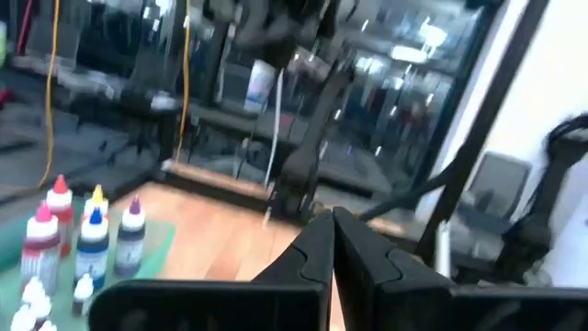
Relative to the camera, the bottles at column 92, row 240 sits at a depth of 36.6 centimetres.
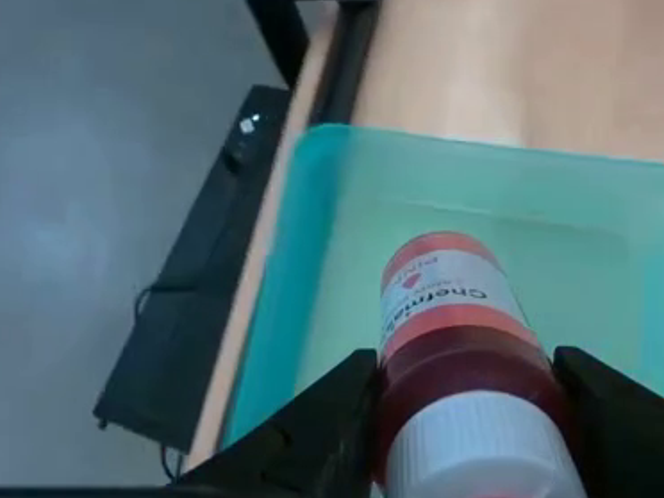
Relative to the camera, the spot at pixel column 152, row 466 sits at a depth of 115.2 centimetres.
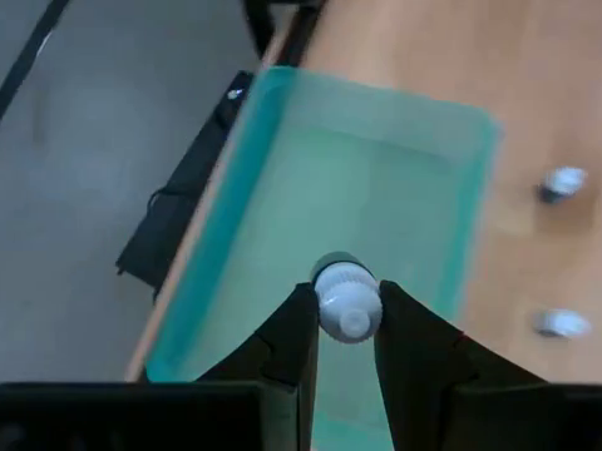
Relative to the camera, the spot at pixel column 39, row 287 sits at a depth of 124.6 centimetres.
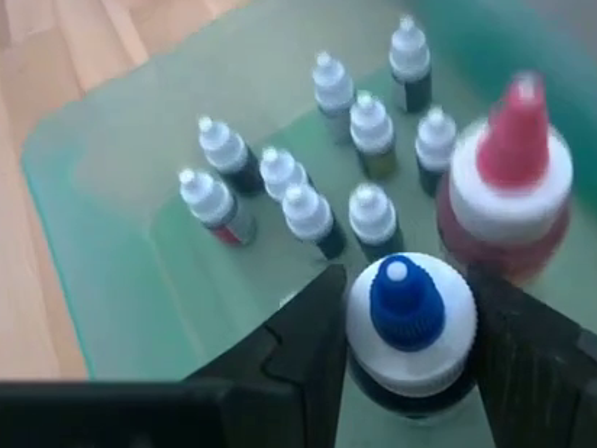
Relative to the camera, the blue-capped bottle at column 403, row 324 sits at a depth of 8.1 centimetres.
